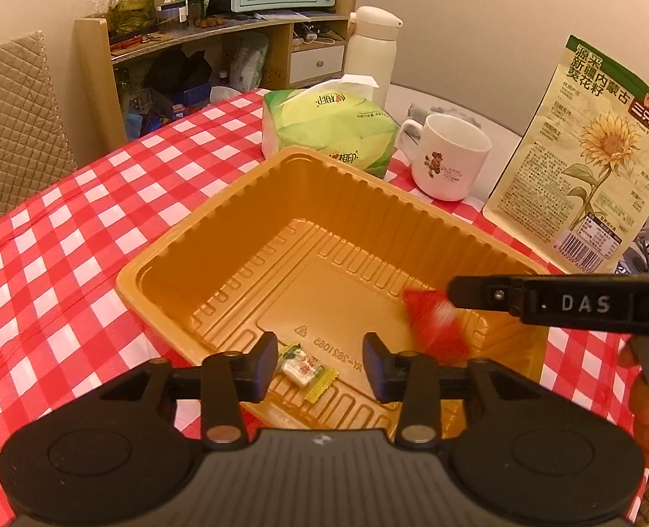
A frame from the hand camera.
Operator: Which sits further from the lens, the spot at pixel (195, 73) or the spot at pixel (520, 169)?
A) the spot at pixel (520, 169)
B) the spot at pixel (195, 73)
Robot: B
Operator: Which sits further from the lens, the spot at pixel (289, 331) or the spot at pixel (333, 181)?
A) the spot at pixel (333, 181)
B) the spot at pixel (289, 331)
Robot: A
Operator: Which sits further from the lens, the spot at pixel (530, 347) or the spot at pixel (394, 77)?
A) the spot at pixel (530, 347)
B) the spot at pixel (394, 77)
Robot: B
